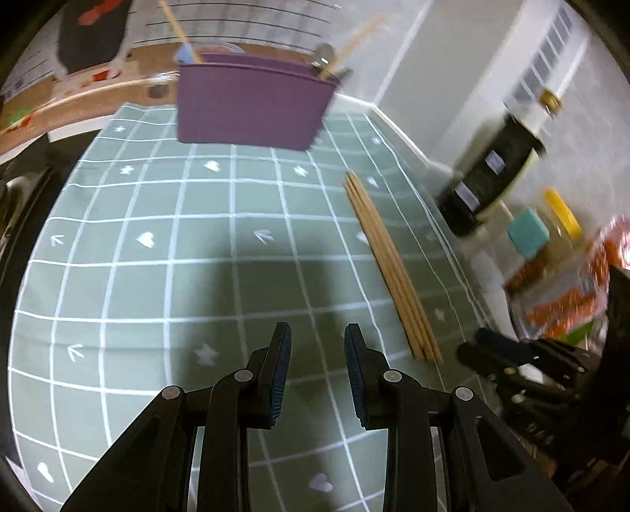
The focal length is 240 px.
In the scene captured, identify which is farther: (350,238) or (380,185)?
(380,185)

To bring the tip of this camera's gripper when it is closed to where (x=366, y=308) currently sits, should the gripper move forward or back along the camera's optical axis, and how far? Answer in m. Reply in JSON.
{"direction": "forward", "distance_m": 0.055}

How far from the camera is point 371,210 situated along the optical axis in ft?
0.841

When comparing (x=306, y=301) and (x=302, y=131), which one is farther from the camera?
(x=302, y=131)

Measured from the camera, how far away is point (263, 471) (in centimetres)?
9.9

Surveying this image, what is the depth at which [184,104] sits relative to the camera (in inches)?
7.61

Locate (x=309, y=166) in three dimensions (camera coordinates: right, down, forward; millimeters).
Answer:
(-8, -120, 274)

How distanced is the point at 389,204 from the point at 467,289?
138 millimetres

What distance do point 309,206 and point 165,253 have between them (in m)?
0.141

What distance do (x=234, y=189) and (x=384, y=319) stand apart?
0.584ft

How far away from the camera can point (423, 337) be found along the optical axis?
182mm

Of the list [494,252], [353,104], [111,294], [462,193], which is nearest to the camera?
[111,294]

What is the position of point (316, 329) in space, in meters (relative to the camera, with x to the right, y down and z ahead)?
(0.000, 0.044, 0.163)

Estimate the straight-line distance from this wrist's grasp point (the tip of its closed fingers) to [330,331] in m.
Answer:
0.038

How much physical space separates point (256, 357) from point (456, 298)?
0.216m

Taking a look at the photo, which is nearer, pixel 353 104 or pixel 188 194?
pixel 188 194

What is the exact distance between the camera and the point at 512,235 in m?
0.211

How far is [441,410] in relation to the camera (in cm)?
6.3

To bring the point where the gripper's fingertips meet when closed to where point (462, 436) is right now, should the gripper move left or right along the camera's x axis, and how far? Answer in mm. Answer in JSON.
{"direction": "right", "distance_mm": 42}

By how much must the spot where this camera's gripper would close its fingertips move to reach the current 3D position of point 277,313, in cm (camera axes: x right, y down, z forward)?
(-2.6, -0.3, 3.0)

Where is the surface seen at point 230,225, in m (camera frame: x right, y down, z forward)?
(-0.071, -0.034, 0.190)

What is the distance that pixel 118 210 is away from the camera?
158 mm

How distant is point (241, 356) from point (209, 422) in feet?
0.278

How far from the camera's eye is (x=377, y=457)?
0.120 meters

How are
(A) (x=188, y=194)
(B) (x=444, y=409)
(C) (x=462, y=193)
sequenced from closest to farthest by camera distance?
(B) (x=444, y=409) < (A) (x=188, y=194) < (C) (x=462, y=193)

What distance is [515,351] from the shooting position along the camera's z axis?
0.115 m

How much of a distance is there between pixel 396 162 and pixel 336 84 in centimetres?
14.9
